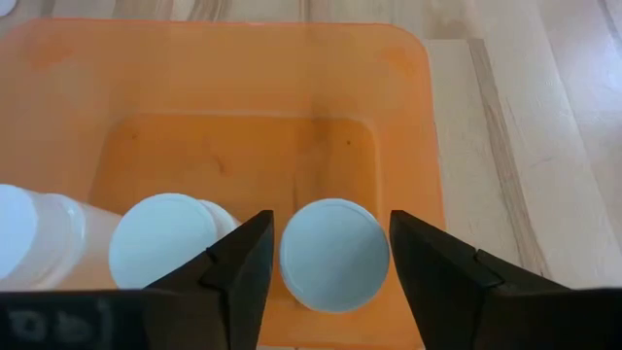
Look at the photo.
The end bottle located at (333,254) appears at a camera distance of 10.0 centimetres.
For the TCP to aim directly at the end bottle located at (333,254), the required in-plane correction is 0.2 centimetres left and 0.3 centimetres down.
